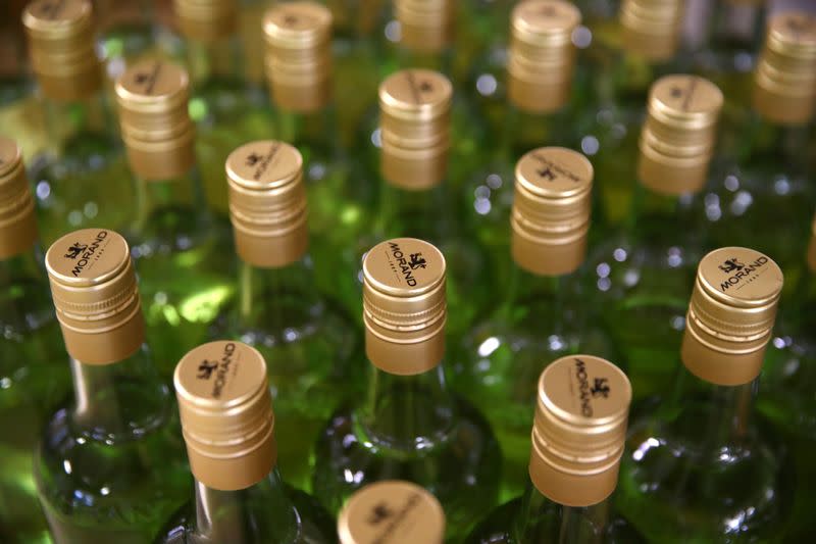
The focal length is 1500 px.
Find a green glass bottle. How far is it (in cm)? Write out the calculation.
Pixel: (534, 303)
Opposite edges: (504, 496), (568, 150)
Apparent size = √((568 − 504)² + (496 − 150)²) = 352 px
Actual size ≈ 14.1 cm
Depth = focal length × actual size / apparent size = 1500 × 14.1 / 352 = 60.1 cm
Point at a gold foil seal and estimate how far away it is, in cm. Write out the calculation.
Pixel: (579, 430)
Opposite edges: (569, 505), (589, 355)
Apparent size = √((589 − 569)² + (505 − 355)²) = 151 px
Actual size ≈ 4.9 cm
Depth = focal length × actual size / apparent size = 1500 × 4.9 / 151 = 48.7 cm
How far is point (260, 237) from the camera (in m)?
0.55
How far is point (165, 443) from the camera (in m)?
0.57
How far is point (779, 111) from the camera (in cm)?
63.0
